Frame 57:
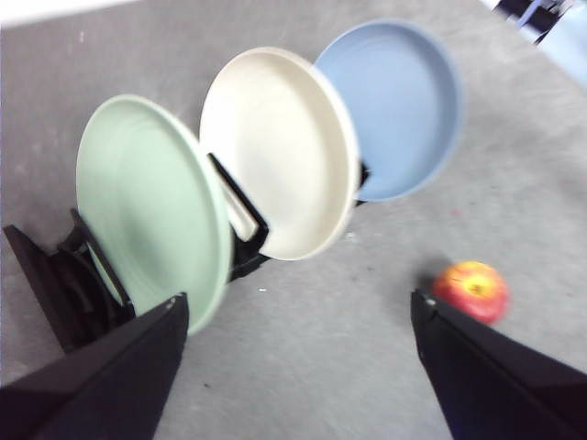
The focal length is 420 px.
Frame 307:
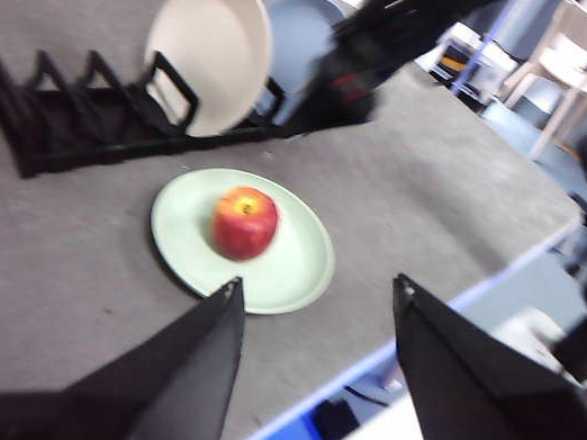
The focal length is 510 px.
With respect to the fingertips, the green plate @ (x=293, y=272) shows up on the left side of the frame.
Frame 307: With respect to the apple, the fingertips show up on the right side of the frame.
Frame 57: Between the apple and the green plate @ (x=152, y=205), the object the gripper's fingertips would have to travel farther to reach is the apple.
